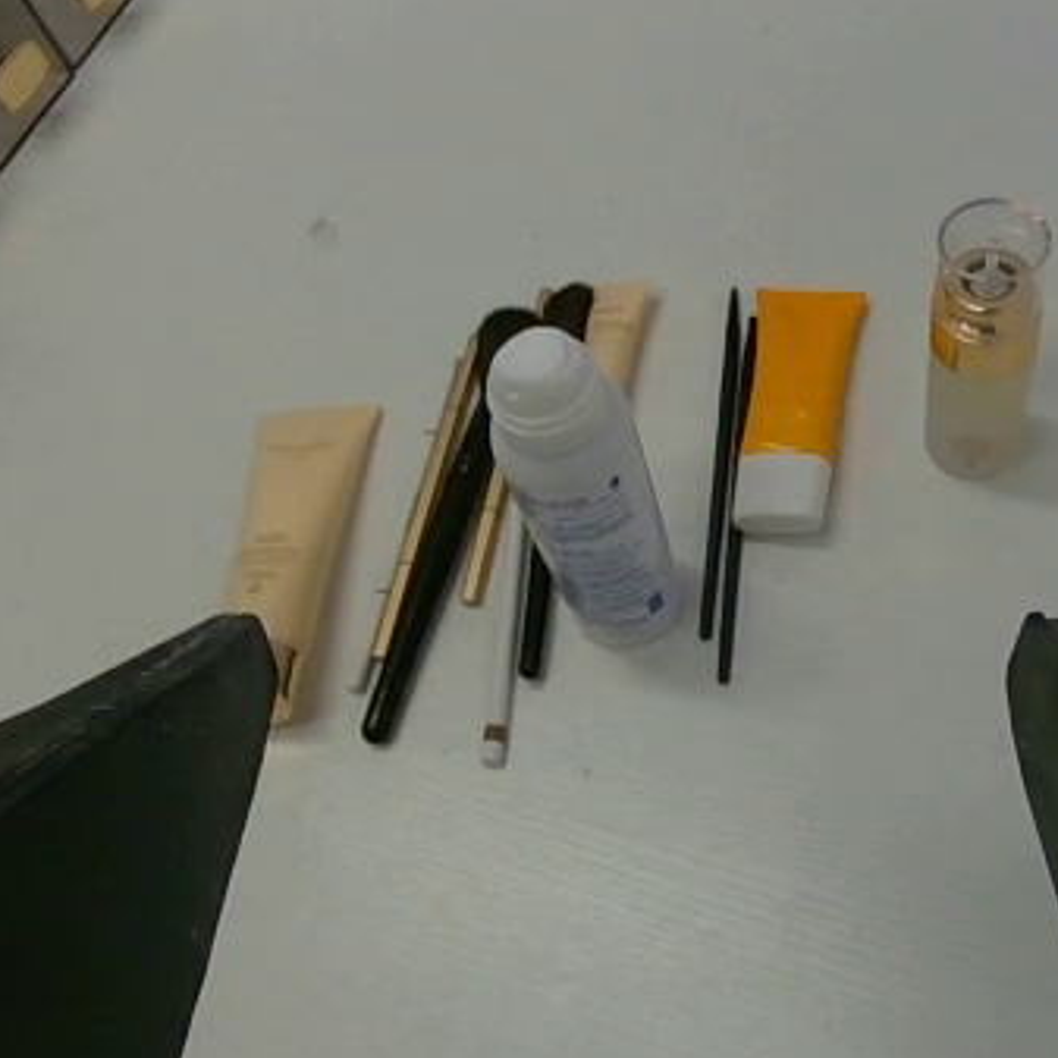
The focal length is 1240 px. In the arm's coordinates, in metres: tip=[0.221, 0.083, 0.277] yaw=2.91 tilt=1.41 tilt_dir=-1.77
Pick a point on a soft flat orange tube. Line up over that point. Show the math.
Soft flat orange tube: pixel (802, 387)
Going straight down, the gripper lands at: (783, 992)
Error right in the image ≈ 0.020 m
Error up in the image ≈ 0.217 m
Image right, in the arm's axes = (cos(yaw), sin(yaw)) = (cos(2.91), sin(2.91)) = (-0.973, 0.230)
Image up, in the arm's axes = (-sin(yaw), cos(yaw)) = (-0.230, -0.973)
Move = error right × image right + error up × image up = 0.020 × (-0.973, 0.230) + 0.217 × (-0.230, -0.973) = (-0.069, -0.207) m
Goal = tip + move = (0.221, 0.083) + (-0.069, -0.207) = (0.152, -0.124) m
Length of the move = √((-0.069)² + (-0.207)²) = 0.218 m
Lined up before moving (within 0.02 m)? 0.218 ≥ 0.02, so no
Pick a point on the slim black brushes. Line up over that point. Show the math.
Slim black brushes: pixel (441, 566)
Going straight down, the gripper lands at: (783, 992)
Error right in the image ≈ -0.121 m
Error up in the image ≈ 0.153 m
Image right, in the arm's axes = (cos(yaw), sin(yaw)) = (cos(2.91), sin(2.91)) = (-0.973, 0.230)
Image up, in the arm's axes = (-sin(yaw), cos(yaw)) = (-0.230, -0.973)
Move = error right × image right + error up × image up = -0.121 × (-0.973, 0.230) + 0.153 × (-0.230, -0.973) = (0.083, -0.177) m
Goal = tip + move = (0.221, 0.083) + (0.083, -0.177) = (0.304, -0.094) m
Length of the move = √(0.083² + (-0.177)²) = 0.195 m
Lined up before moving (within 0.02 m)? 0.195 ≥ 0.02, so no
